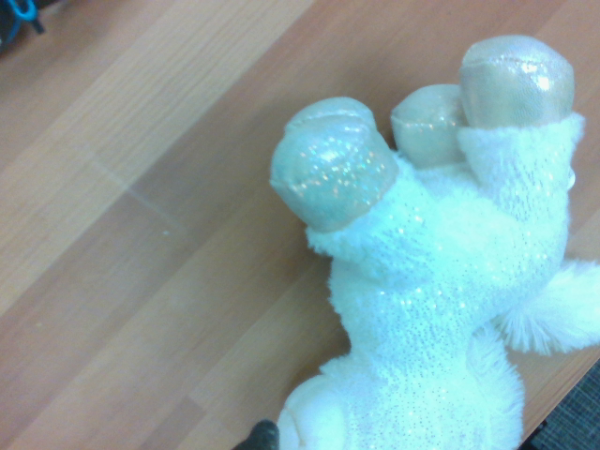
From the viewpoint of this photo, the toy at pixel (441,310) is 25 centimeters away.
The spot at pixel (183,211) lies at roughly 33 centimeters from the camera.
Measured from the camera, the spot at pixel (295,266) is 34 centimeters away.
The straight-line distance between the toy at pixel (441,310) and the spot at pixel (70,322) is 22 centimeters.
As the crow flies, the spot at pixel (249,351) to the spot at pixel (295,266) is 6 centimeters.
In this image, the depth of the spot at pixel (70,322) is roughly 34 centimeters.
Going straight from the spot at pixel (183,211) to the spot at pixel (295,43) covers 12 centimeters.
